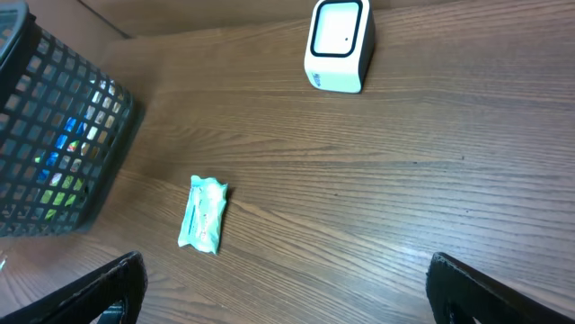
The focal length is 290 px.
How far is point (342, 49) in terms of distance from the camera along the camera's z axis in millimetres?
422

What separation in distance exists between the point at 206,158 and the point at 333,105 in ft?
0.867

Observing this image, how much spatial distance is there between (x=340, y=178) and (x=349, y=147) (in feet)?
0.166

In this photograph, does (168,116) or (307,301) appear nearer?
(307,301)

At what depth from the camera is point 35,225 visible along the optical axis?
0.559 metres

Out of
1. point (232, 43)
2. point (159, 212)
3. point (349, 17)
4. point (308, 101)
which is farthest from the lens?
point (232, 43)

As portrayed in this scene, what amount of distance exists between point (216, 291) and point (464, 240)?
0.362 m

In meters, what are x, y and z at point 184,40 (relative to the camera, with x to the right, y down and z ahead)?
(-0.254, -0.305, 0.736)

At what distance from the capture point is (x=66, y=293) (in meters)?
0.066

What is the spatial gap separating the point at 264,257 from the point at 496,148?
345 mm

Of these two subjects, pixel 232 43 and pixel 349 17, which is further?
pixel 232 43

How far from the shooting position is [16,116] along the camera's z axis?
487 millimetres

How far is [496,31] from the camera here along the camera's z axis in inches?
15.70

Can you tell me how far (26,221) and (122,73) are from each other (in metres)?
0.458

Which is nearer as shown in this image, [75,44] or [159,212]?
[159,212]

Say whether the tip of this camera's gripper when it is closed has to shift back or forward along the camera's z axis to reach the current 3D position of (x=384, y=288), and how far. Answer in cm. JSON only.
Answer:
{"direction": "forward", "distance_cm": 26.5}

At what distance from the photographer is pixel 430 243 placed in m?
0.353

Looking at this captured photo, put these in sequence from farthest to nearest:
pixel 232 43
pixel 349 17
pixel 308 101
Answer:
pixel 232 43 → pixel 308 101 → pixel 349 17

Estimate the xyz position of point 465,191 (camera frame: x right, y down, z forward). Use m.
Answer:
(0.221, 0.038, 0.354)

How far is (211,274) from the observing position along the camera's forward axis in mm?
478

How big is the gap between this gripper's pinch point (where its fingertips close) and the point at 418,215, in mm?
324

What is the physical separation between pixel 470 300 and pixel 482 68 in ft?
1.374

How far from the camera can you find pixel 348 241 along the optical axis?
39.8 centimetres

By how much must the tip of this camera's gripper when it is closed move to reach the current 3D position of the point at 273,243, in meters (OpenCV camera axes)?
(-0.017, 0.092, 0.351)

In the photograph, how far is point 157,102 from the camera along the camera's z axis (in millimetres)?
701

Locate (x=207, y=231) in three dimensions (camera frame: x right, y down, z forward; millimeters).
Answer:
(-127, 116, 475)

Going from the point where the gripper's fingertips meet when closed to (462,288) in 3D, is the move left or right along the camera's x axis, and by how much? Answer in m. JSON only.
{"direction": "right", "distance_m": 0.047}
